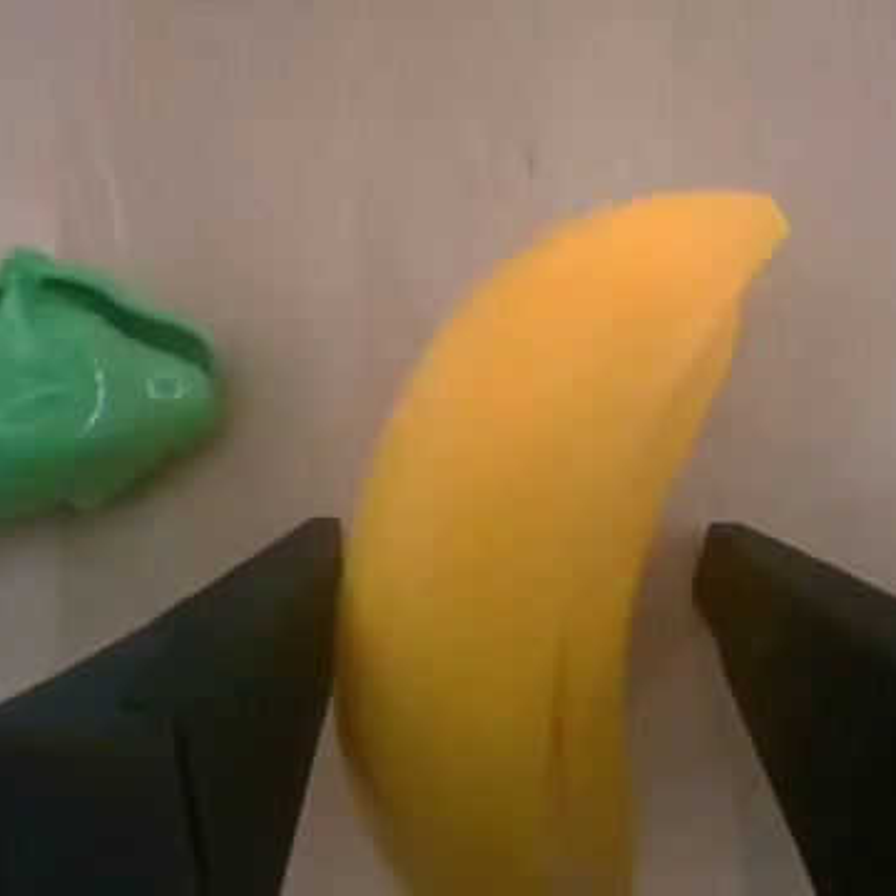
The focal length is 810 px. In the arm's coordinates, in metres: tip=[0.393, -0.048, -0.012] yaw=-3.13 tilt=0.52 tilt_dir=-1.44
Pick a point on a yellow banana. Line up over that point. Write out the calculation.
Yellow banana: at (526, 548)
Where the gripper would land: (528, 578)
Error right in the picture ≈ -0.001 m
Error up in the picture ≈ 0.004 m
Picture right, in the arm's axes = (cos(yaw), sin(yaw)) = (cos(-3.13), sin(-3.13)) = (-1.000, -0.012)
Picture up, in the arm's axes = (-sin(yaw), cos(yaw)) = (0.012, -1.000)
Move = error right * picture right + error up * picture up = -0.001 * (-1.000, -0.012) + 0.004 * (0.012, -1.000) = (0.001, -0.004) m
New position = tip + move = (0.393, -0.048) + (0.001, -0.004) = (0.394, -0.052) m
Distance to move = sqrt(0.001^2 + (-0.004)^2) = 0.004 m
Already lined up (within 0.02 m)? 0.004 < 0.02, so yes
